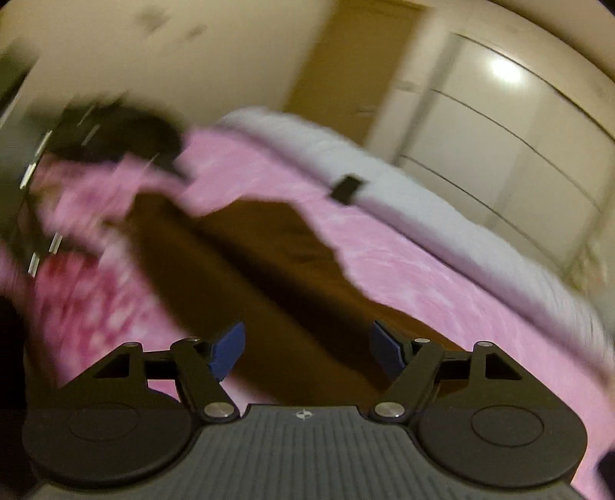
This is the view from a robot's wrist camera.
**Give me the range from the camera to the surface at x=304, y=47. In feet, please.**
6.6

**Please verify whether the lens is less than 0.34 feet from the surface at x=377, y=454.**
Yes.

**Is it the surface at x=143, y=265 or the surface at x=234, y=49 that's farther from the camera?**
surface at x=234, y=49

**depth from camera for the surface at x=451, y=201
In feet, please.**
6.4

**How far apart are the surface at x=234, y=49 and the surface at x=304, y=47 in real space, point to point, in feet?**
2.6

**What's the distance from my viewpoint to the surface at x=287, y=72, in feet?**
6.9

